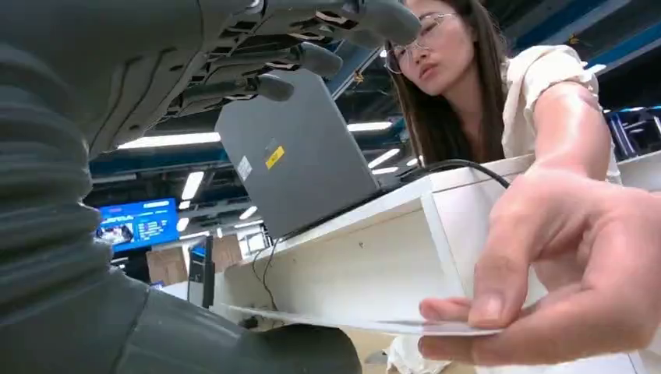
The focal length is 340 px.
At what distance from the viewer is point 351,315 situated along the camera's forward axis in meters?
0.74

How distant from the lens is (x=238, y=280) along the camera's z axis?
1147mm

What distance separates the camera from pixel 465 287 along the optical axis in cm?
26.2

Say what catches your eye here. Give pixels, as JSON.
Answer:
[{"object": "card", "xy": [351, 320]}, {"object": "grey laptop", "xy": [297, 156]}]
